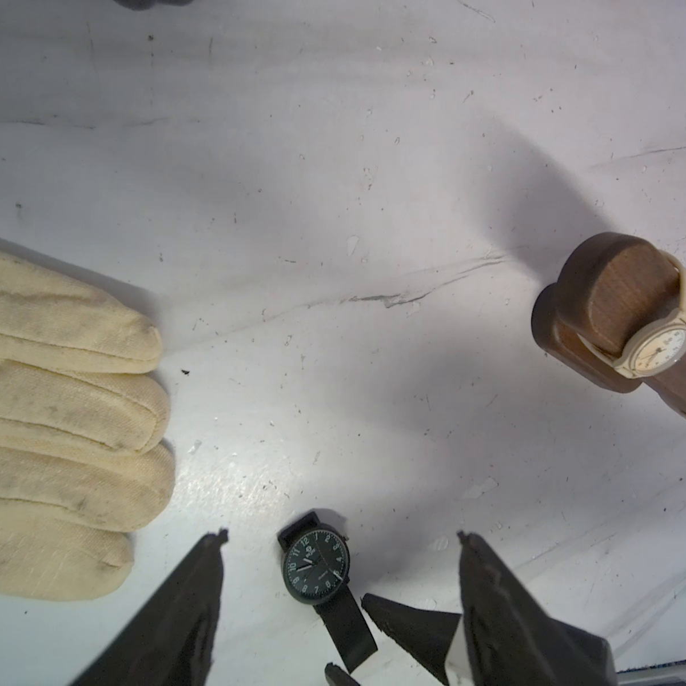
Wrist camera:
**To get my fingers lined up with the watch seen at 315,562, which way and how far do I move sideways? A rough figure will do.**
It's 2 cm left.

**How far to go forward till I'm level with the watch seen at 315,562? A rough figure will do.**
8 cm forward.

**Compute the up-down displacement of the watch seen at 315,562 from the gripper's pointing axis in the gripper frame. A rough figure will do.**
Estimate: 12 cm down.

